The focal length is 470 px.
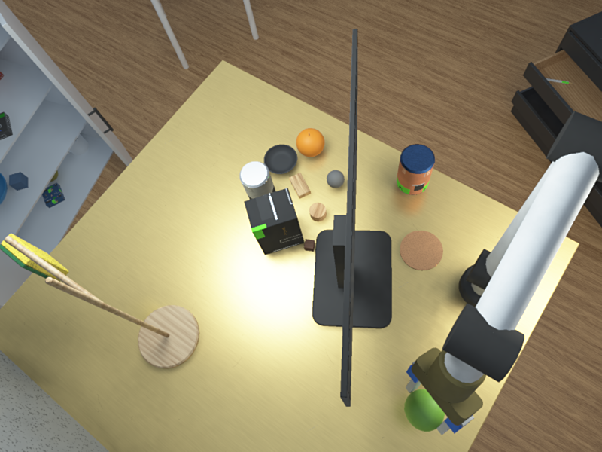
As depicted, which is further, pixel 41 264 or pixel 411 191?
pixel 411 191

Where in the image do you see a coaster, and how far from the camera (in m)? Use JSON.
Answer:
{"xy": [421, 250], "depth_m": 1.046}

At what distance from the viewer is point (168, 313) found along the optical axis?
1.043 m

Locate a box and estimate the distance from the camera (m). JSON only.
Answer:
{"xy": [274, 221], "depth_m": 0.956}

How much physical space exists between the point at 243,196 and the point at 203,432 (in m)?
0.528

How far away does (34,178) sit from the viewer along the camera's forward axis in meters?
1.895

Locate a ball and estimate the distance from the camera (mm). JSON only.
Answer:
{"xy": [335, 178], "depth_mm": 1096}

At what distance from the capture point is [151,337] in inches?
40.40

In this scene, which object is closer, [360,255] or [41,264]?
[41,264]

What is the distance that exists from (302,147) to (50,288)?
681 millimetres

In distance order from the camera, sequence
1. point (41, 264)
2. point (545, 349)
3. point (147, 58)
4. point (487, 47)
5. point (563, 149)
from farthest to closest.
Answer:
1. point (147, 58)
2. point (487, 47)
3. point (545, 349)
4. point (41, 264)
5. point (563, 149)

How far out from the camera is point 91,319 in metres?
1.071

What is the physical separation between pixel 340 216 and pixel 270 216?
208 millimetres

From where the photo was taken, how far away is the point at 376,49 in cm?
227.1

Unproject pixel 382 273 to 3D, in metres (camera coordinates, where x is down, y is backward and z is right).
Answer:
(0.104, -1.029, 0.178)

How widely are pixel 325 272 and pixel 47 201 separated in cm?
159.4

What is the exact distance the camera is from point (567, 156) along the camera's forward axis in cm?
61.9

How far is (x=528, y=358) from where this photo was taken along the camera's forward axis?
167.1 centimetres

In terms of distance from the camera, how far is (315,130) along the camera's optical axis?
1131 millimetres

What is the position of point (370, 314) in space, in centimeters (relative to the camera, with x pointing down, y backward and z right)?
(18.7, -99.8, 14.7)

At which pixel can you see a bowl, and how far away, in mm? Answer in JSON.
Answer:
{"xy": [280, 159], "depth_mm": 1174}
